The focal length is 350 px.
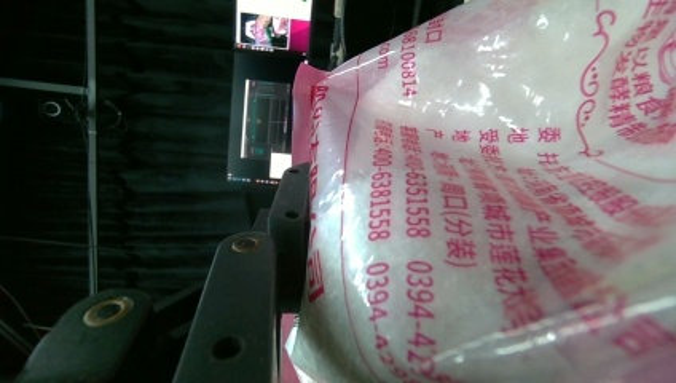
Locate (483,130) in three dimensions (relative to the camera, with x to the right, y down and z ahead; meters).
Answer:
(0.057, -0.023, 0.132)

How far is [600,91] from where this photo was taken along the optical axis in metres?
0.110

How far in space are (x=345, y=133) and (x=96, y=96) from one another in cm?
207.0

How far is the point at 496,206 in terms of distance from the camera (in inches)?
3.19

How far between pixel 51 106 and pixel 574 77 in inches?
87.86

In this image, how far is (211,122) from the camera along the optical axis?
177.4 centimetres

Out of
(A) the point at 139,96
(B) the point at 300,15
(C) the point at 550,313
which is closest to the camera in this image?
(C) the point at 550,313

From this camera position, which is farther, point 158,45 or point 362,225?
point 158,45

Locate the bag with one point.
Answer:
(493, 198)

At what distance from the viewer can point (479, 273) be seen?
6.8cm

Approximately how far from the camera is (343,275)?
0.075 m

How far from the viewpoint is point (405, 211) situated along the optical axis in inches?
3.05

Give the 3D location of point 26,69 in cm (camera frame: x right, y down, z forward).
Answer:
(-150.7, -59.0, 166.7)

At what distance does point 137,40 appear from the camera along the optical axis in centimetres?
167.4

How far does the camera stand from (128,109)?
5.735ft

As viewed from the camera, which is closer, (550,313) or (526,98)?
(550,313)

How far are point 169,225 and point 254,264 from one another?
202.9 centimetres

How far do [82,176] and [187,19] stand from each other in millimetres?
988
